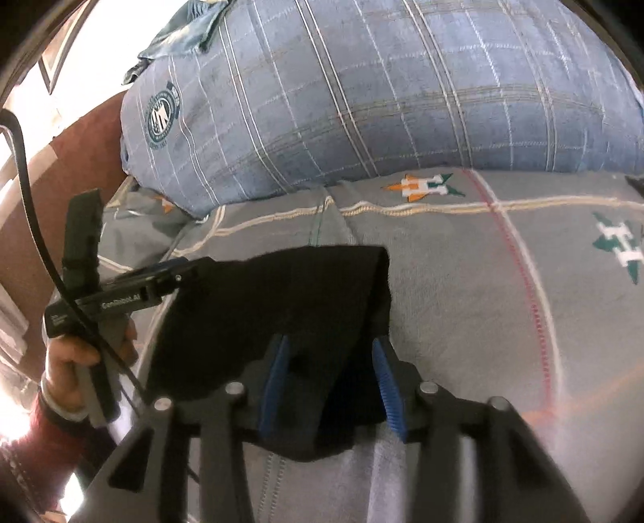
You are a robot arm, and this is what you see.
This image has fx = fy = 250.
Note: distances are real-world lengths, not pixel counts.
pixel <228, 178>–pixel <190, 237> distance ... 6in
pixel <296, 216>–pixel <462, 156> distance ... 10in
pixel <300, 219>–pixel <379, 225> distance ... 4in
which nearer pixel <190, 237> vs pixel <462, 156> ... Pixel <462, 156>
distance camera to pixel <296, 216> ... 13in
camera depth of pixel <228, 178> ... 17in
